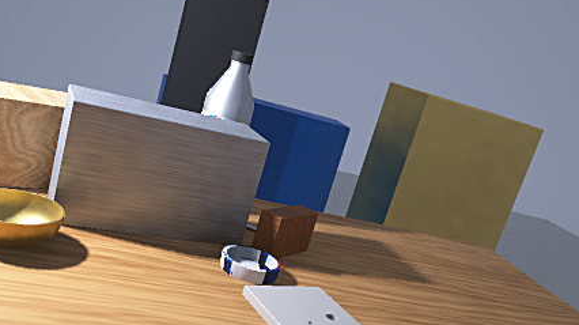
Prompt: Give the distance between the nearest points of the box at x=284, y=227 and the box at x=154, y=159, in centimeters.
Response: 1.4 cm

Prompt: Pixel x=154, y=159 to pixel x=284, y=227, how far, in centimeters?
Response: 17.6 cm

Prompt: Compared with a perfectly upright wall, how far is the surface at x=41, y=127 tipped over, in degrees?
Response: 0°

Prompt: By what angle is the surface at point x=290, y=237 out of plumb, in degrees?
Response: 0°

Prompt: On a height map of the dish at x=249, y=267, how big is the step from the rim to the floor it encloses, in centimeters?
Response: 1.4 cm

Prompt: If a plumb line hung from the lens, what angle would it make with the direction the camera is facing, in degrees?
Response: 79°

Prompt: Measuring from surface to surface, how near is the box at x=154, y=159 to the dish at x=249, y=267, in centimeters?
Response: 3.2 cm

